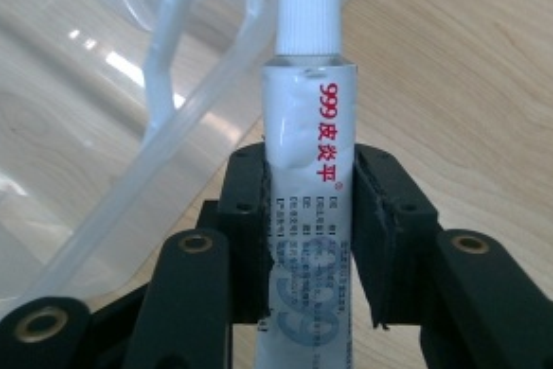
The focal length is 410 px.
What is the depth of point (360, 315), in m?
0.222
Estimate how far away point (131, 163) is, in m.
0.247
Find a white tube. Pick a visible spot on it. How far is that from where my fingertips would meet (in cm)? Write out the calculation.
Where the fingertips would meet: at (306, 175), depth ≈ 11.2 cm
White tube: at (309, 76), depth ≈ 8.8 cm
Ahead = object depth − fingertip depth = 8.8 − 11.2 = -2.4 cm
Right of the fingertips ≈ -0.1 cm
Down from the fingertips ≈ -2.2 cm
Distance = √(ahead² + right² + down²) = √((-2.4)² + (-0.1)² + (-2.2)²) = 3.3 cm
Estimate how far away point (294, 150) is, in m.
0.091
